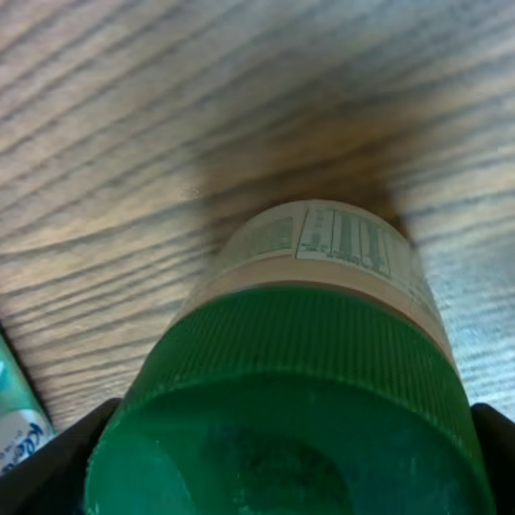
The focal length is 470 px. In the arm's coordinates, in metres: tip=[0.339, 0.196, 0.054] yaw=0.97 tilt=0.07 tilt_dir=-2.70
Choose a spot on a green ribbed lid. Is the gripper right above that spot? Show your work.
Green ribbed lid: at (293, 414)
Spot straight below the gripper: (322, 292)
Error right in the image ≈ -0.001 m
Error up in the image ≈ 0.022 m, ignoring height (the point only appears below the landing spot because of the viewpoint)
Image right, in the arm's axes = (cos(yaw), sin(yaw)) = (cos(0.97), sin(0.97)) = (0.565, 0.825)
Image up, in the arm's axes = (-sin(yaw), cos(yaw)) = (-0.825, 0.565)
Move = error right * image right + error up * image up = -0.001 * (0.565, 0.825) + 0.022 * (-0.825, 0.565) = (-0.019, 0.012) m
Target = tip + move = (0.339, 0.196) + (-0.019, 0.012) = (0.320, 0.208) m
Distance to move = sqrt((-0.019)^2 + 0.012^2) = 0.022 m
Lined up (within 0.02 m)? 0.022 >= 0.02, so no
